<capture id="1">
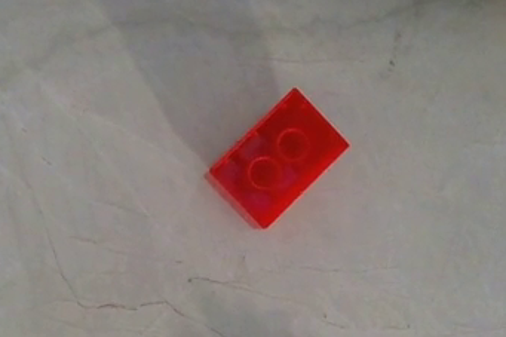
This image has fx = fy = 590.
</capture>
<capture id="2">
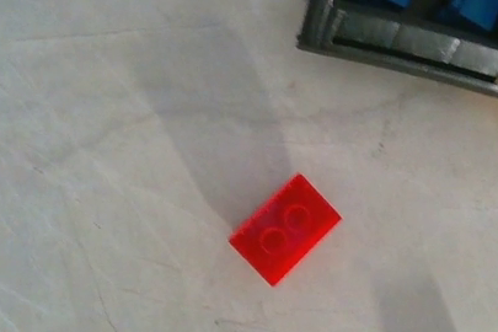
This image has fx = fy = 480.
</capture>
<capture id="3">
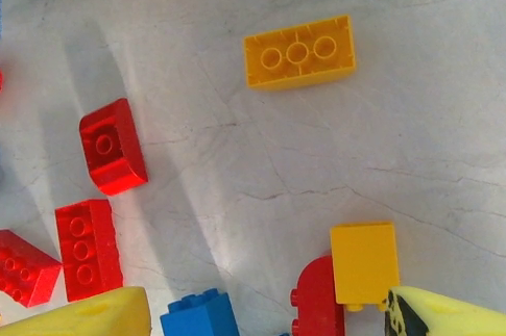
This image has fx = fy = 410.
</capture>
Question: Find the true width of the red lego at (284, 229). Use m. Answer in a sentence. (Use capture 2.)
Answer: That'd be about 0.032 m.

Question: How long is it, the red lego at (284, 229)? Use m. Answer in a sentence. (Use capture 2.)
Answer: I'd guess 0.047 m.

